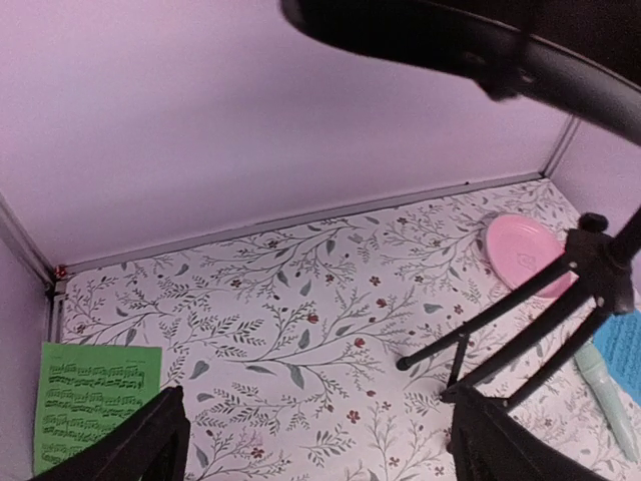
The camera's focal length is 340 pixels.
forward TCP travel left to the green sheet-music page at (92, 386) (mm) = 182
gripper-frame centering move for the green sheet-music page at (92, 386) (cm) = left by 31.3; down by 26.0
